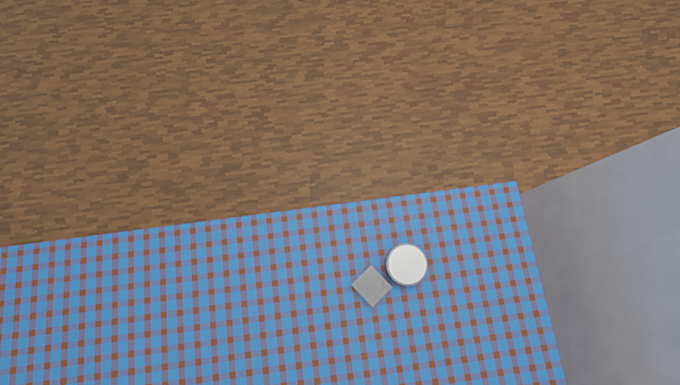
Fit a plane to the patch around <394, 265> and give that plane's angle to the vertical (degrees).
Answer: ~90°.
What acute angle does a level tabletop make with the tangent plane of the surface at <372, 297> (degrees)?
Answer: ~1°.
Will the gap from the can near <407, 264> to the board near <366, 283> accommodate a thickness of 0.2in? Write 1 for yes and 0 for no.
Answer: 1
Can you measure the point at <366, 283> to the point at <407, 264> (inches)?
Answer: ~3.6in.
